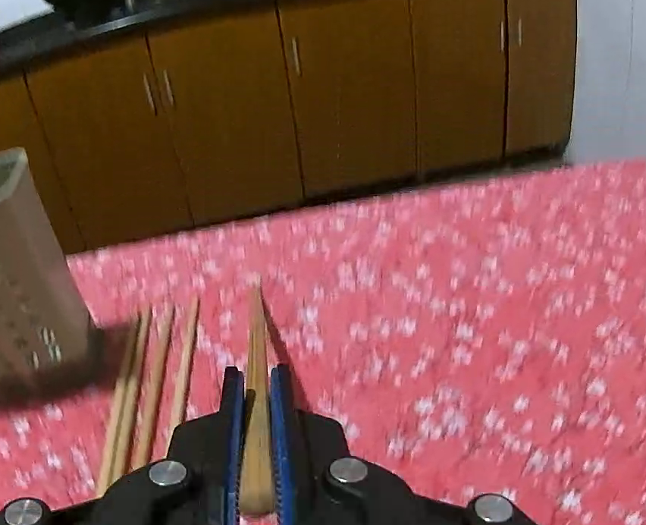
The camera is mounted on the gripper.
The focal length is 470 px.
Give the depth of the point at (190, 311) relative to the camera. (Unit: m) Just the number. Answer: 0.321
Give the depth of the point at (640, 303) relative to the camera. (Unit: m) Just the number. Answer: 0.292
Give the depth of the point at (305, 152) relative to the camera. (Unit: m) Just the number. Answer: 1.473
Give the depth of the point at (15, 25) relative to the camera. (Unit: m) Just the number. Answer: 1.368
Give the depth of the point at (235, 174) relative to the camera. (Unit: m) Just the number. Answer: 1.442
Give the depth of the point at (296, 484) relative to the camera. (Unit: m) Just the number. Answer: 0.072
